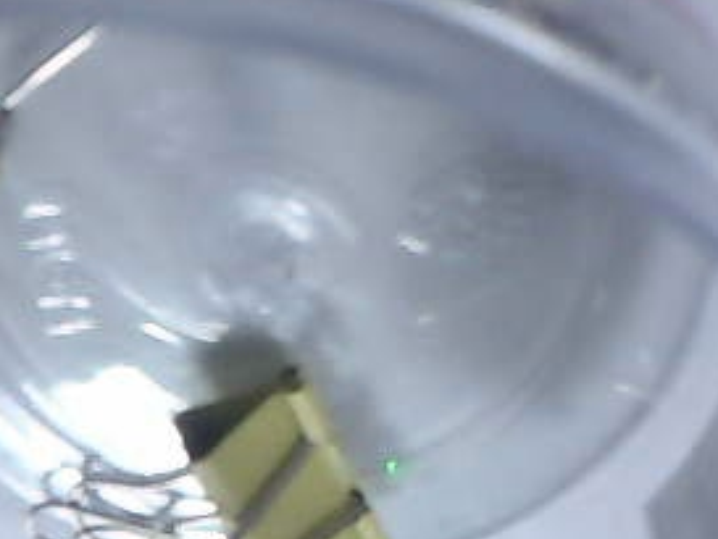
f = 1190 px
Tell me how far into the scene the yellow binder clip at x=285, y=495 sits, measured from the camera.
That's 0.140 meters.
Tell me how far into the scene point x=69, y=264 sits, measured from the camera.
That's 0.131 meters.
Tell me how far into the scene point x=301, y=414 sits, measured from the camera.
That's 0.136 meters.
